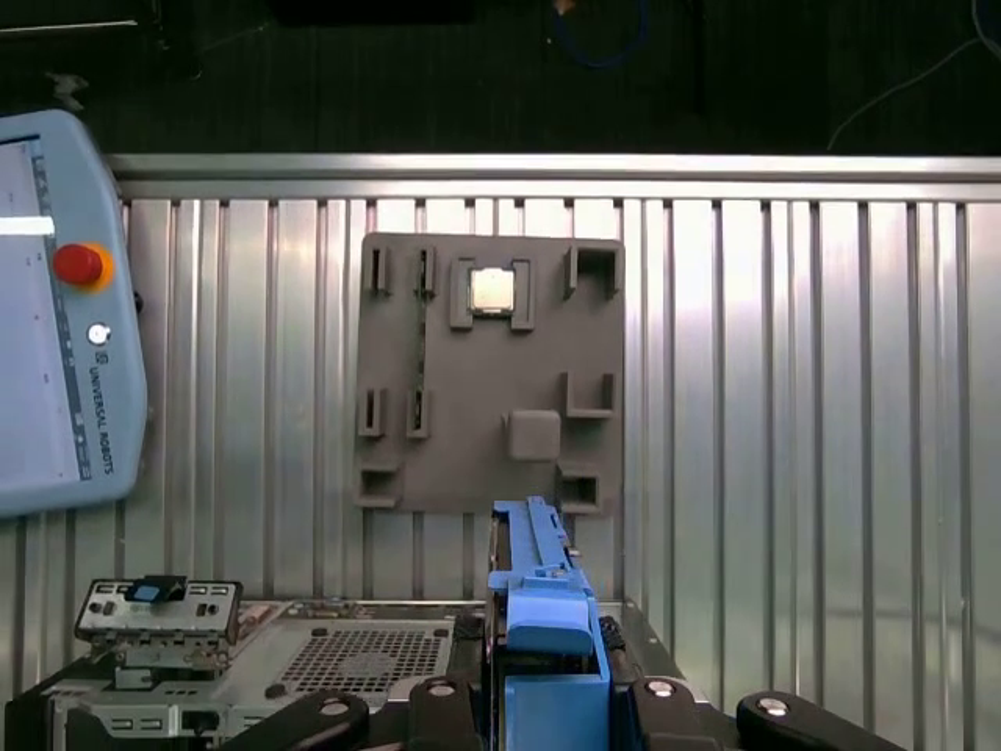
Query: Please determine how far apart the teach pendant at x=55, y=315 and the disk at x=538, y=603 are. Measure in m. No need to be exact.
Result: 0.48 metres
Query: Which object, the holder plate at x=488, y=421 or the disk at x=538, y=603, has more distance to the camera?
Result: the holder plate
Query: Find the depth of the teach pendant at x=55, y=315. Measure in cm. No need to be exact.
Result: 45 centimetres
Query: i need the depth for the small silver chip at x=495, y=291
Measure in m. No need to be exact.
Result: 0.47 metres
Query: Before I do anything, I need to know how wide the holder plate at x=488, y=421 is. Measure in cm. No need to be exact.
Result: 20 centimetres
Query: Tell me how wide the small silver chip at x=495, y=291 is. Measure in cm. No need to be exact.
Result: 3 centimetres
